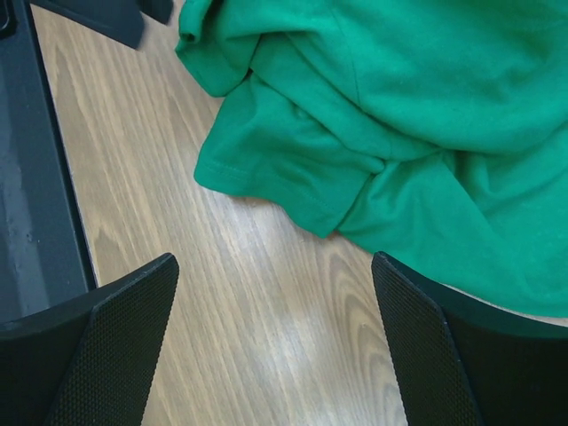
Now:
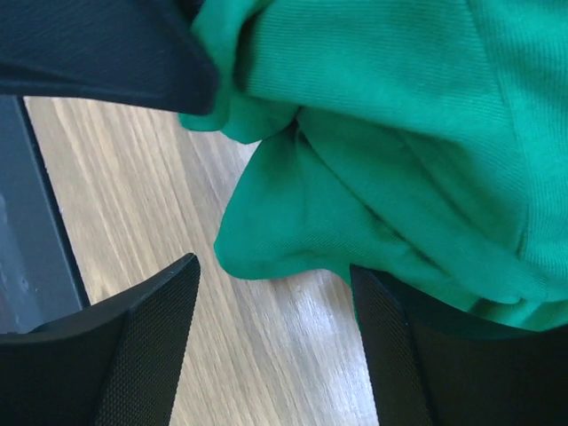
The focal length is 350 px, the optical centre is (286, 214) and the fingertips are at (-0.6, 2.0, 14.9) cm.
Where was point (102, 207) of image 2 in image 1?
[107, 166]
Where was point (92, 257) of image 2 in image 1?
[94, 205]
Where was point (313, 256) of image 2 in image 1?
[255, 149]
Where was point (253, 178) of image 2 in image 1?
[222, 117]
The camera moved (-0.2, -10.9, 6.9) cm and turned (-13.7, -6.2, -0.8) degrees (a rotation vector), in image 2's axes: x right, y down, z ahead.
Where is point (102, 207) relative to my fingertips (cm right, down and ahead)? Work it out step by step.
In image 1: (107, 166)
Lens distortion: small
With the camera's turn undone = (107, 166) rotated by (13.7, 6.2, 0.8) degrees = (144, 78)
Shift in y = 78 - 207 = -129 px
Pixels from centre = 78 - 214 = -136 px
Depth = (focal length * move down - pixels from centre * move ahead) / shift = (350 * (-10.9) - (-136) * 6.9) / (-129) = (-3815 - (-938.4)) / (-129) = -2876.6 / (-129) = 22.3 cm
Right of the camera: about -11.9 cm
Down from the camera: about -0.5 cm
Offset = (right, down, depth) - fingertips = (-11.9, -0.5, 22.3) - (-0.6, 2.0, 14.9) = (-11.3, -2.5, 7.4) cm
Between the fingers? no
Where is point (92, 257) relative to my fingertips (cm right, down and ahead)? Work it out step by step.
In image 1: (94, 205)
Lens distortion: small
With the camera's turn undone = (94, 205) rotated by (13.7, 6.2, 0.8) degrees = (136, 119)
Shift in y = 119 - 257 = -138 px
Pixels from centre = 119 - 214 = -95 px
Depth = (focal length * move down - pixels from centre * move ahead) / shift = (350 * (-10.9) - (-95) * 6.9) / (-138) = (-3815 - (-655.5)) / (-138) = -3159.5 / (-138) = 22.9 cm
Right of the camera = (x - centre x) * depth / focal length = (92 - 286) * 22.9 / 350 = -12.7 cm
Down from the camera = (y - centre y) * depth / focal length = (257 - 214) * 22.9 / 350 = 2.8 cm
Offset = (right, down, depth) - fingertips = (-12.7, 2.8, 22.9) - (-0.6, 2.0, 14.9) = (-12.1, 0.8, 8.0) cm
Between the fingers? no
